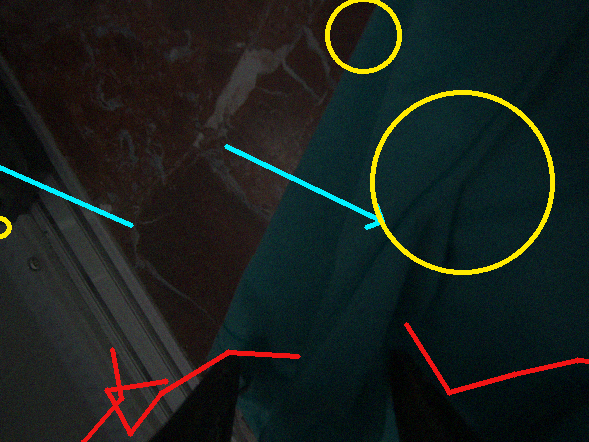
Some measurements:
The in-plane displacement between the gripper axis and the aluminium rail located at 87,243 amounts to 13.5 centimetres to the left and 0.4 centimetres up.
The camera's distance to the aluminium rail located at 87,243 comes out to 15.5 centimetres.
